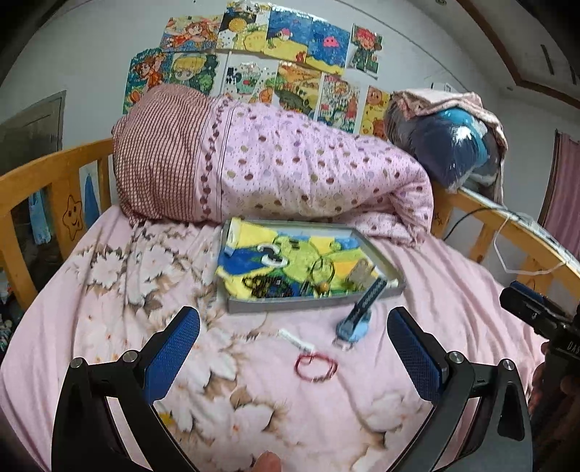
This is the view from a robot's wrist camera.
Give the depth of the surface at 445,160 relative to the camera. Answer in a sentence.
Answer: The distance from the camera to the surface at 445,160 is 21.3 inches.
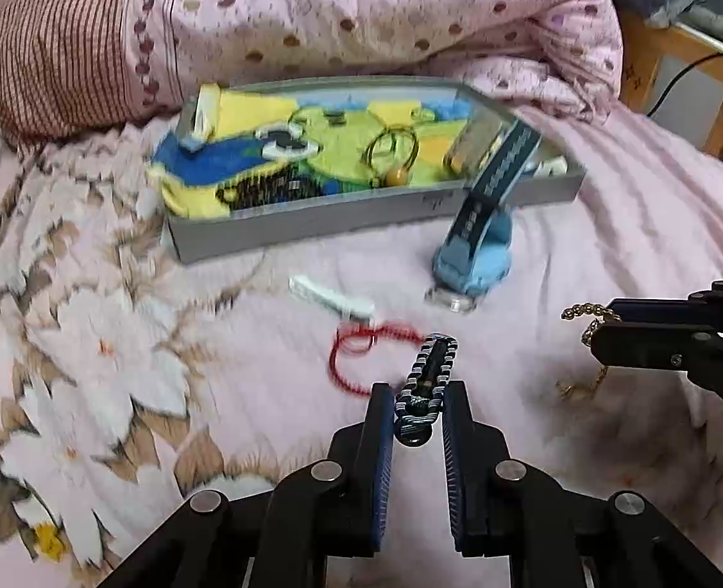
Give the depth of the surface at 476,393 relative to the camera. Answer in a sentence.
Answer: The distance from the camera to the surface at 476,393 is 7.3 inches.
